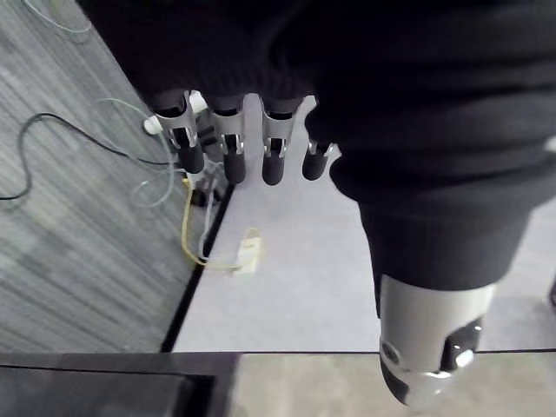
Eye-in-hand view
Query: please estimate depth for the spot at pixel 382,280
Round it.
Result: 3 inches
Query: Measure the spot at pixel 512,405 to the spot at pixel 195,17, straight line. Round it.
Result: 7 inches
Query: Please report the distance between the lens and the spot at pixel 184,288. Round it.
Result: 34 inches
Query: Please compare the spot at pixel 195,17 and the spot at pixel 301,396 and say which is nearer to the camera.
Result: the spot at pixel 195,17
